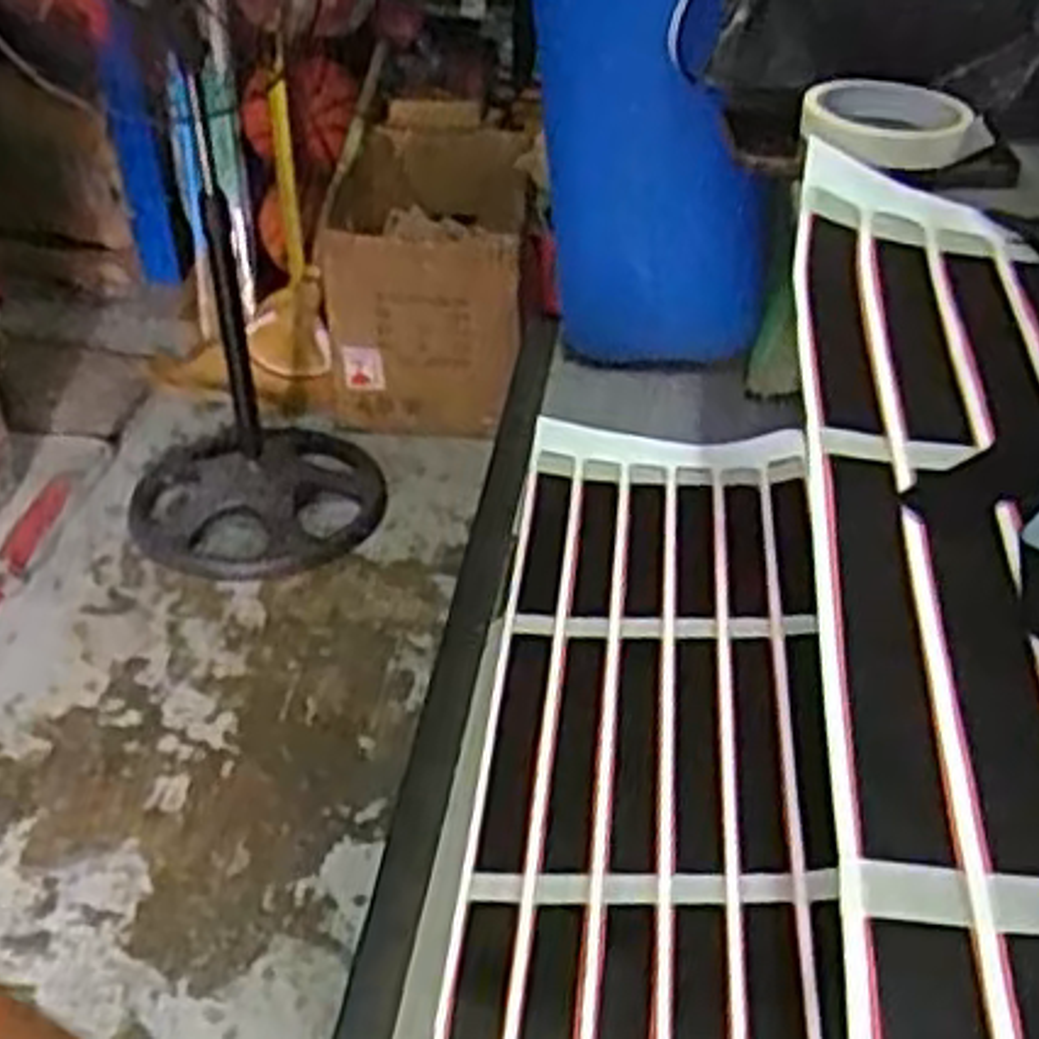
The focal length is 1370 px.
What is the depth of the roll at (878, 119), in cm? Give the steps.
Edges: (800, 114), (976, 136)
True span ≈ 10.1 cm
Span in the image = √((976 - 800)² + (136 - 114)²) = 177 px
Distance from the camera = focal length × true span / span in the image = 1370 × 10.1 / 177 = 78.2 cm
